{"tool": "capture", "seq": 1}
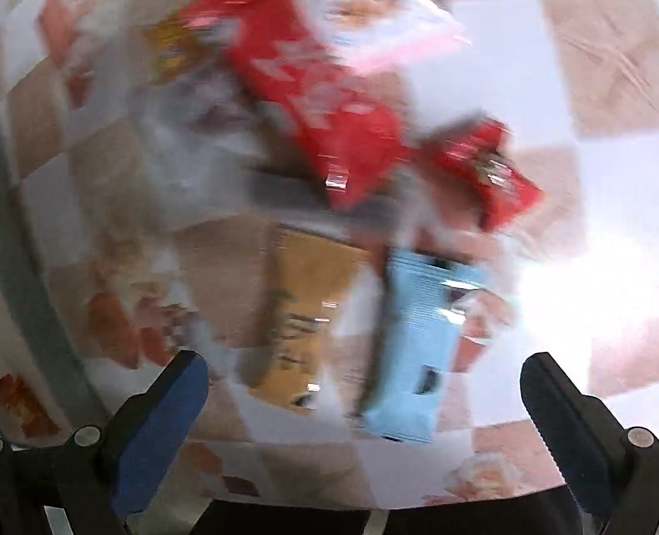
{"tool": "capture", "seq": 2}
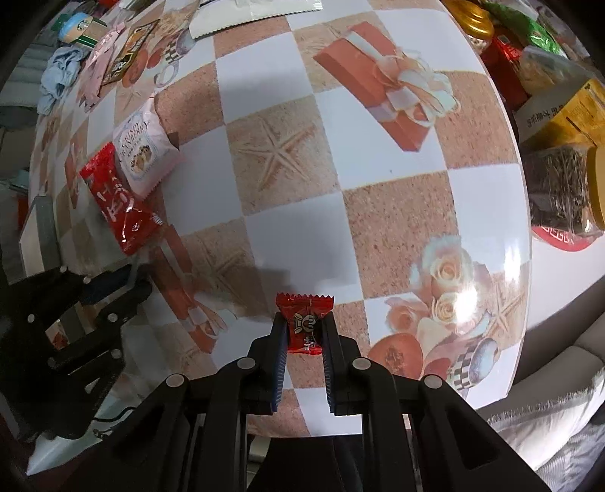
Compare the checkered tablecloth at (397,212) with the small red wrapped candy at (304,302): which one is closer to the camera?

small red wrapped candy

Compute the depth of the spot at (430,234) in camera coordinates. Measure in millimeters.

144

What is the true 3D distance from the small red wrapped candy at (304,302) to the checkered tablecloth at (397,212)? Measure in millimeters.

87

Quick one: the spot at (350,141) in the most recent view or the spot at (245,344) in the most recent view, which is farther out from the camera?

spot at (245,344) in the most recent view

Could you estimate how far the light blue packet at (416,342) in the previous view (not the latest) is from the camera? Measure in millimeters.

200

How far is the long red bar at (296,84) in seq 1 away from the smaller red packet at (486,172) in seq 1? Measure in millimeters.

97

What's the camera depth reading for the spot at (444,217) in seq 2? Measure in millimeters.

140

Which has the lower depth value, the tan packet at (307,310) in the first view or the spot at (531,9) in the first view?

spot at (531,9) in the first view

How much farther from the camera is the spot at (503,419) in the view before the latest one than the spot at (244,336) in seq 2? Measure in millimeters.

34

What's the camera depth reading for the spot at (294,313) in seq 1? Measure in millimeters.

221

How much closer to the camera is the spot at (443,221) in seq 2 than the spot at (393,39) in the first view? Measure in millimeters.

22

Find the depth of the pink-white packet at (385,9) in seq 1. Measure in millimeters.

158

